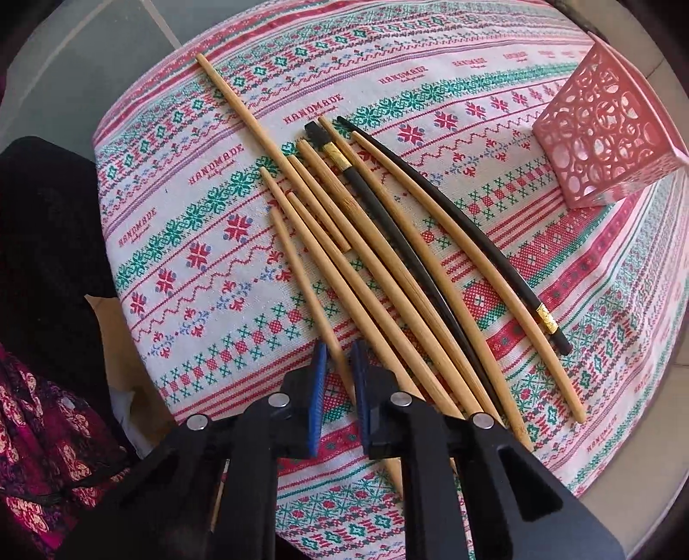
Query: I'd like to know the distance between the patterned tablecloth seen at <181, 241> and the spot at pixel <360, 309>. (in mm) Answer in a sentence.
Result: My estimate is 108 mm.
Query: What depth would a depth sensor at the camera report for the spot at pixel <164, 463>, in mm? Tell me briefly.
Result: About 46 mm from the camera.
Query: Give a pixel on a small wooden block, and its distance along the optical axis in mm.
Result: There isn't a small wooden block in this view.
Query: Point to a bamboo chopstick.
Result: <302, 279>
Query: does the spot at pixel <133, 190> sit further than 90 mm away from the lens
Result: yes
